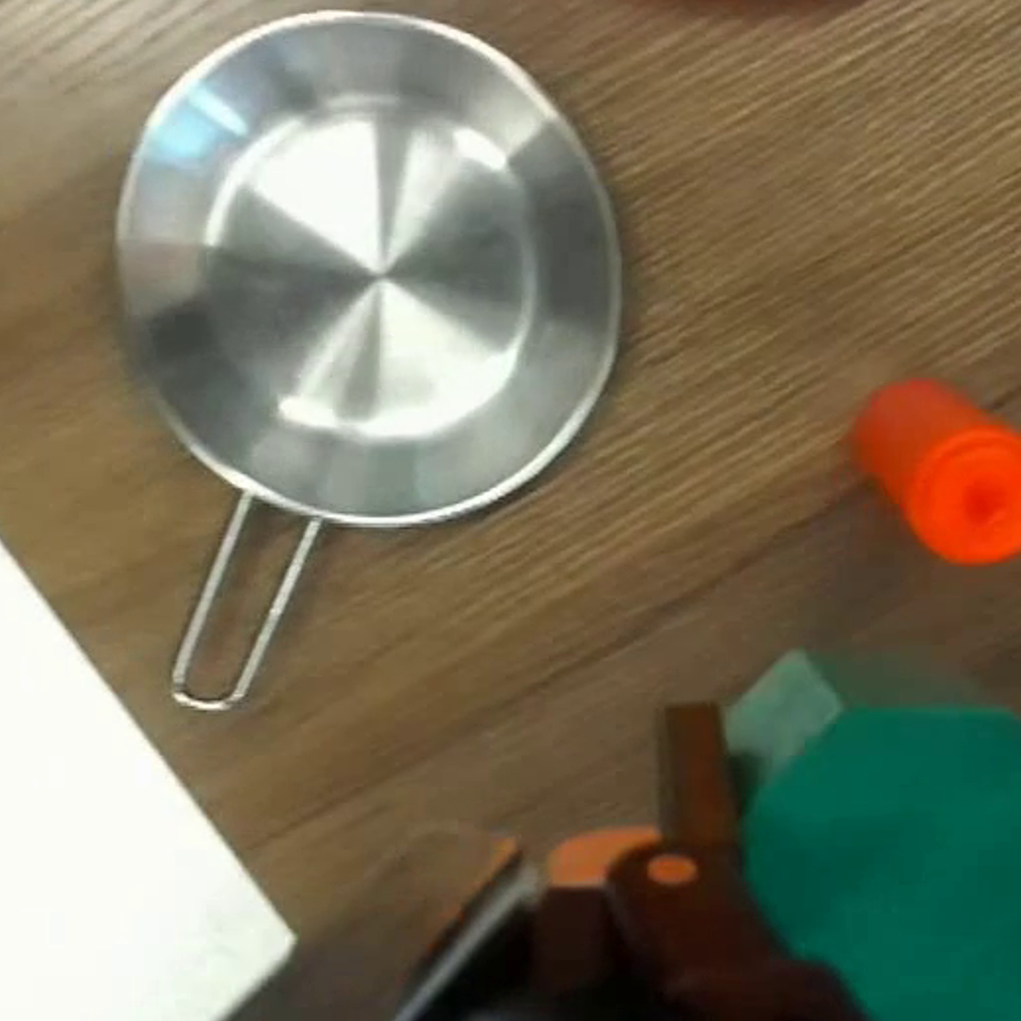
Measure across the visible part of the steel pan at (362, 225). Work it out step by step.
Real span ~ 13.3 cm
Edges: (142, 378), (618, 314)
Span in pixels = sqrt((618 - 142)**2 + (378 - 314)**2) = 480 px
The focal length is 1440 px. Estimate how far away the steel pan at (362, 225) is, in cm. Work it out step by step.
Distance from the camera = focal length * real span / span in pixels = 1440 * 13.3 / 480 = 39.9 cm
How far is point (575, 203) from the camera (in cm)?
39.7
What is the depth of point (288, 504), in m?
0.408
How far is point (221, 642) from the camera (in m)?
0.444
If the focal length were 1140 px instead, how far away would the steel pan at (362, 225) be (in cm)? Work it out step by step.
Distance from the camera = focal length * real span / span in pixels = 1140 * 13.3 / 480 = 31.6 cm
